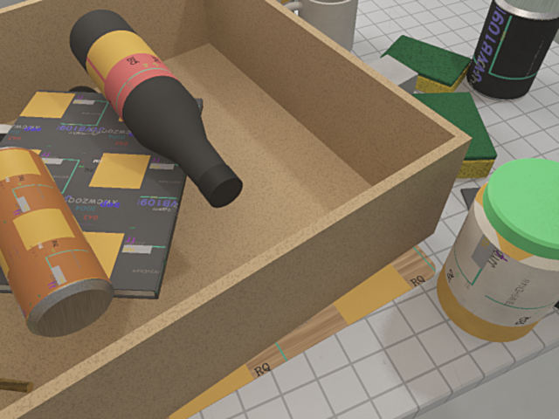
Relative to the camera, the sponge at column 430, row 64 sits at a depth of 58 centimetres.
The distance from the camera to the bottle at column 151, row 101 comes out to 39 centimetres.
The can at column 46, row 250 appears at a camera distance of 30 centimetres.
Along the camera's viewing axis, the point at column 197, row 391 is 36 centimetres out.
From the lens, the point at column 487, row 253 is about 32 centimetres away.
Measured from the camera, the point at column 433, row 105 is 52 centimetres away.
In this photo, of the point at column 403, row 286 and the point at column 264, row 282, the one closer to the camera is the point at column 264, row 282.
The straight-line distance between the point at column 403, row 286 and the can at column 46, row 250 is 28 centimetres.
